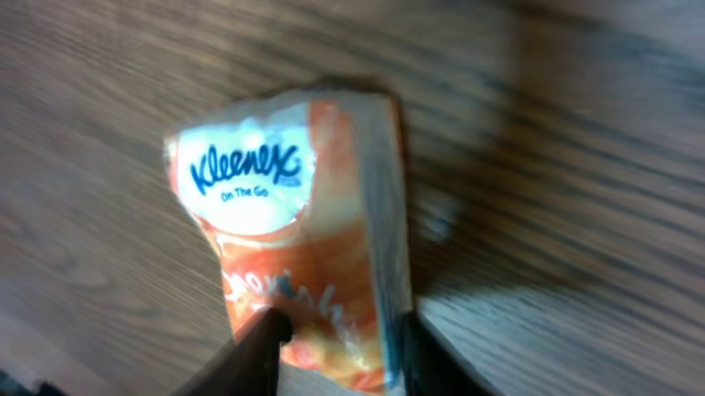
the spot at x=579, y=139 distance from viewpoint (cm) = 7
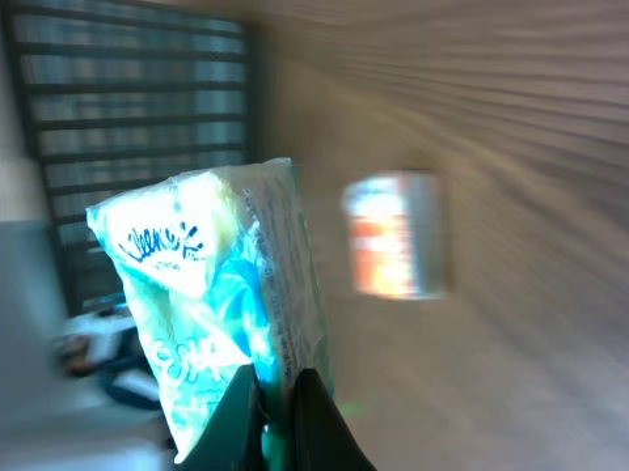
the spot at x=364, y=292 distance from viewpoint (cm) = 35
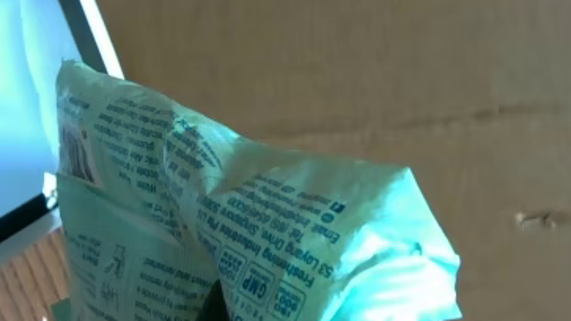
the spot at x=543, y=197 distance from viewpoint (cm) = 21
